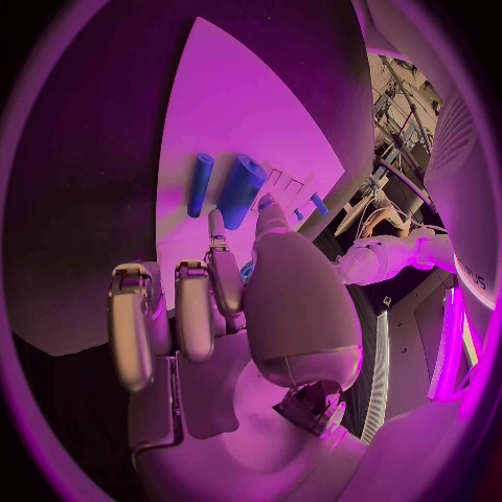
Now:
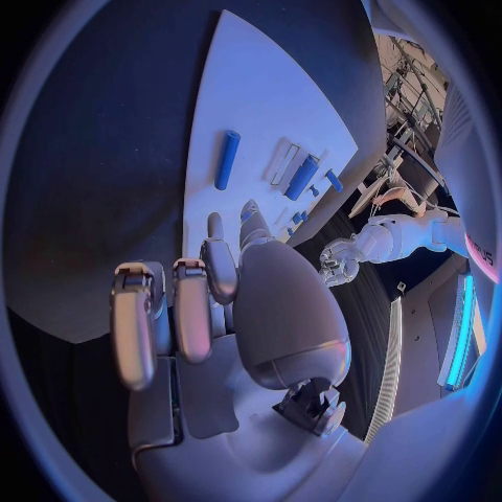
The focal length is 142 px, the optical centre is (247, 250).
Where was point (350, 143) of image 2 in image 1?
[337, 166]
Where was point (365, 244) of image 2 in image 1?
[350, 267]
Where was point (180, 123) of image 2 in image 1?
[148, 145]
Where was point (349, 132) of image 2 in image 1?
[336, 155]
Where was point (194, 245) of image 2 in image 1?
[169, 269]
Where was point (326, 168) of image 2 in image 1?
[311, 192]
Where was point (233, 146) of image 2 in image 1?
[206, 173]
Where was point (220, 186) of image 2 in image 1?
[192, 214]
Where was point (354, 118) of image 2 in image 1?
[341, 141]
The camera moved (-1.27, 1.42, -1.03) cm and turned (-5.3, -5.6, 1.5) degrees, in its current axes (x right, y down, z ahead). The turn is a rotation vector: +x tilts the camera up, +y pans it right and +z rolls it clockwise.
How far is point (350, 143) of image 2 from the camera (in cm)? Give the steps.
In image 1: (337, 166)
Lens distortion: too large to triangulate
Depth ~ 23.2 cm
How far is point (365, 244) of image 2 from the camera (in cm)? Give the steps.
In image 1: (350, 267)
Lens distortion: too large to triangulate
Depth ~ 31.1 cm
